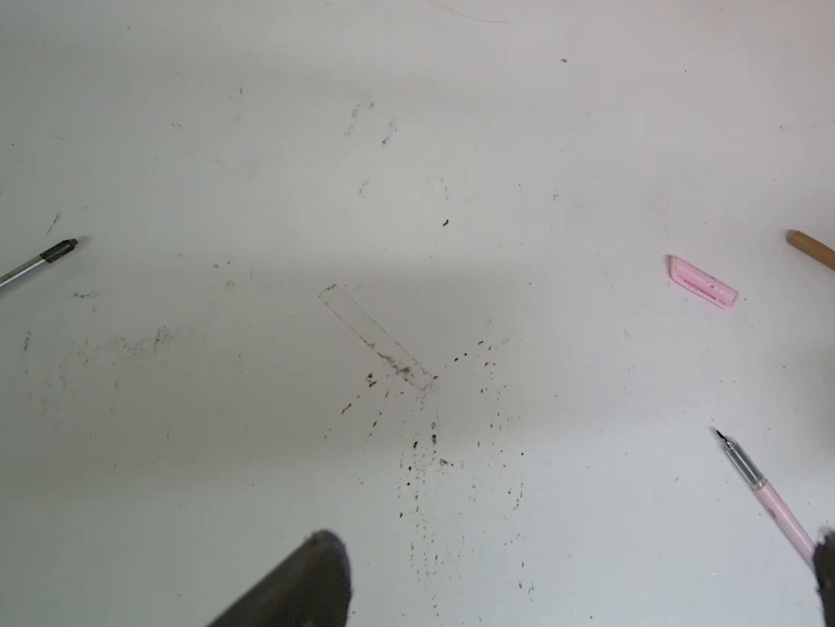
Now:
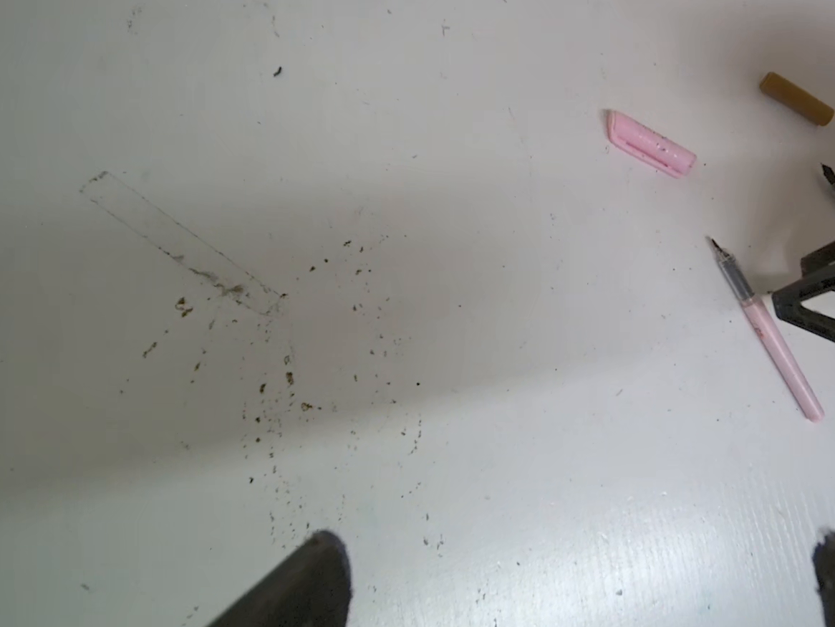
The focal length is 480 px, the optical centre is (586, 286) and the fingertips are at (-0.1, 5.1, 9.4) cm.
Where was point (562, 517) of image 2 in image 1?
[628, 581]
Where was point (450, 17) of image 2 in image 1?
[559, 187]
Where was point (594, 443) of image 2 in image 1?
[655, 520]
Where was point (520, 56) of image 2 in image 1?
[606, 215]
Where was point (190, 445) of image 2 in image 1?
[364, 482]
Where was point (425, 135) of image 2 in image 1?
[538, 268]
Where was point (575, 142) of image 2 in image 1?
[644, 279]
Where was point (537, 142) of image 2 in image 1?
[616, 277]
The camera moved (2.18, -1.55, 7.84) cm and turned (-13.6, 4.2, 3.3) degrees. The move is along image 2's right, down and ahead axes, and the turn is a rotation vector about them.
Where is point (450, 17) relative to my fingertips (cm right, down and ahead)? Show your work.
Same point in image 1: (559, 187)
Lens distortion: small
With the camera's turn undone = (559, 187) rotated by (13.6, -4.2, -3.3) degrees = (510, 61)
Disparity in x = 510 − 450 = 60 px
Pixels from centre = 510 − 586 = -76 px
Depth = (focal length × move right − pixels from centre × move ahead) ÷ disparity = (480 × 2.18 − (-76) × 7.84) ÷ 60 = (1046.4 − (-595.84)) ÷ 60 = 1642.24 ÷ 60 = 27.4 cm
Right of the camera ≈ -7.8 cm
Down from the camera ≈ -14.4 cm
From the fingertips = (right, down, depth) − fingertips = (-7.8, -14.4, 27.4) − (-0.1, 5.1, 9.4) = (-7.7, -19.5, 18.0) cm
Between the fingers? no
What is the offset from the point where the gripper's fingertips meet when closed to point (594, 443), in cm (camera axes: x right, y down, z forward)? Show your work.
Same point in image 1: (655, 520)
Lens distortion: small, but non-square pixels can throw off triangulation
Estimated depth ≈ 24.9 cm
Right of the camera ≈ 0.4 cm
Down from the camera ≈ 7.6 cm
From the fingertips = (right, down, depth) − fingertips = (0.4, 7.6, 24.9) − (-0.1, 5.1, 9.4) = (0.5, 2.5, 15.5) cm
Between the fingers? no
